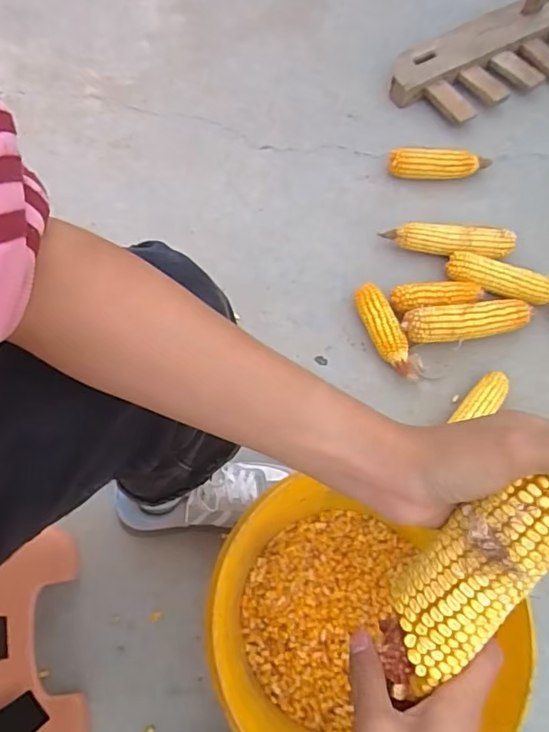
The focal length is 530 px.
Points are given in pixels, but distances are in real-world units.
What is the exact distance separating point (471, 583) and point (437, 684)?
57 millimetres

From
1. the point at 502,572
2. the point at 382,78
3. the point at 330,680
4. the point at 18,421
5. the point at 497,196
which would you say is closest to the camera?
the point at 502,572

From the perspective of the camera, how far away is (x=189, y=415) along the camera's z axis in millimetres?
271

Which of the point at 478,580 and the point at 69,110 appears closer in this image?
the point at 478,580

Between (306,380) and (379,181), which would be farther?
(379,181)

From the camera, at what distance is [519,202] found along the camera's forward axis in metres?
0.903

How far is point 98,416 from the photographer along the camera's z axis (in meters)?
0.313

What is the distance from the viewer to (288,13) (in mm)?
1132

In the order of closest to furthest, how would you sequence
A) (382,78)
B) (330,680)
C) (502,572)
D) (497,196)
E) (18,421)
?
1. (502,572)
2. (18,421)
3. (330,680)
4. (497,196)
5. (382,78)

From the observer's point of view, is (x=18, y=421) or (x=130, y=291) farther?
(x=18, y=421)

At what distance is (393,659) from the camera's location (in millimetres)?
276

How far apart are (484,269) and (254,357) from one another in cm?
65.5

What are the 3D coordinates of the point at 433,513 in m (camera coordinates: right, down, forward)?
(0.079, 0.073, 0.264)

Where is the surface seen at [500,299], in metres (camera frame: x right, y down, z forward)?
(0.343, -0.101, 0.809)

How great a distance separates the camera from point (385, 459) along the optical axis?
25.7cm

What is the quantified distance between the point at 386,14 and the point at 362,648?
118.6 cm

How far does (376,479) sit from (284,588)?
418mm

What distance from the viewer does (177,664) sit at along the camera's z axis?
65.3 cm

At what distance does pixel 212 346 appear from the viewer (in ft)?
0.850

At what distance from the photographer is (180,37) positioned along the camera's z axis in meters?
1.142

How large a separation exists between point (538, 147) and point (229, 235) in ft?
1.818

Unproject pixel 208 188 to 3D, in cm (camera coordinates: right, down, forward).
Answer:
(-11.6, -31.3, 93.9)

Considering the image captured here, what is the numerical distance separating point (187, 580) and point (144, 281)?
0.544 m
